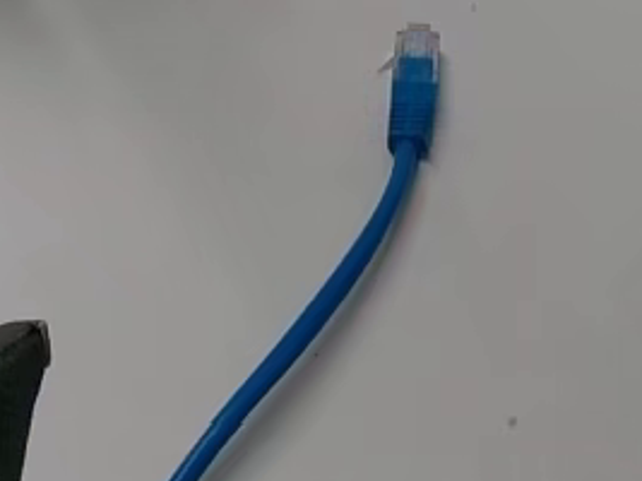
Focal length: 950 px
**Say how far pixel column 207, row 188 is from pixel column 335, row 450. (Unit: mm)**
Approximately 73 millimetres

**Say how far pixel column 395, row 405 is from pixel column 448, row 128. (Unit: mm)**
Approximately 77 millimetres

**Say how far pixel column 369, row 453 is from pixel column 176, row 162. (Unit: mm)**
Approximately 88 millimetres

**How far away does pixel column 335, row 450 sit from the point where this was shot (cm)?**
Approximately 18.3 centimetres

